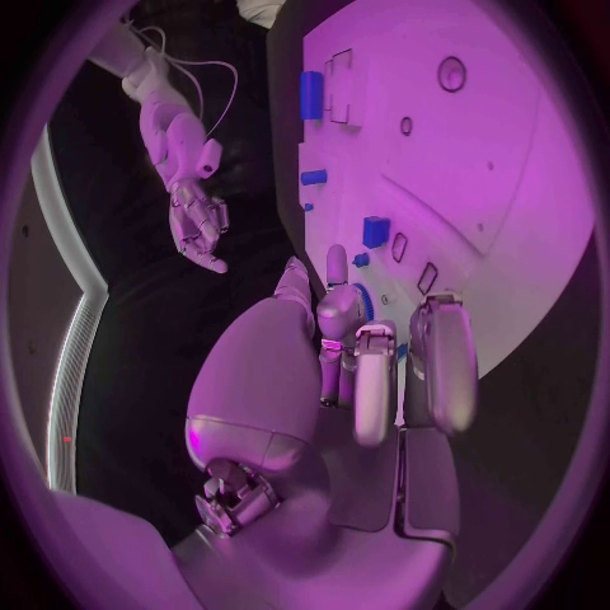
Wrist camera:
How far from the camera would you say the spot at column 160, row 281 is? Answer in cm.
76.8 cm.
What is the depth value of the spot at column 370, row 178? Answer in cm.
16.2 cm.
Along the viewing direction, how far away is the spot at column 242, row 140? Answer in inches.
24.5 in.
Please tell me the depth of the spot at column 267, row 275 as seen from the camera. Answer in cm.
83.1 cm.
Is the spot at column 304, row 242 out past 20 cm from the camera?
Yes.
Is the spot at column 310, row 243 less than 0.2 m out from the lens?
No.
